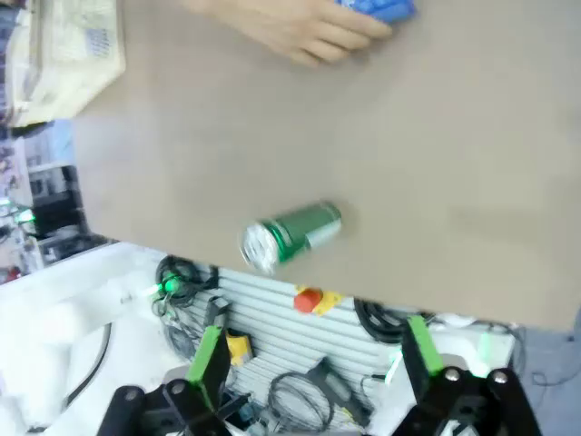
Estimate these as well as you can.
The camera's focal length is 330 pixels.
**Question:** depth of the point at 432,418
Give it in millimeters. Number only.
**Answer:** 76

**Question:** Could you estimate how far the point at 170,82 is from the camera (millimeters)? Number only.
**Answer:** 546

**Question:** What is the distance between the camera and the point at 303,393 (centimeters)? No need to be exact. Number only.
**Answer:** 73

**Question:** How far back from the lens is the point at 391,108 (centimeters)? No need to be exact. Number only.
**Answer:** 33

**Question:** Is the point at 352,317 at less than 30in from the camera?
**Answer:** Yes.

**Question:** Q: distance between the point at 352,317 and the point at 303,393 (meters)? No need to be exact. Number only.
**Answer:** 0.29

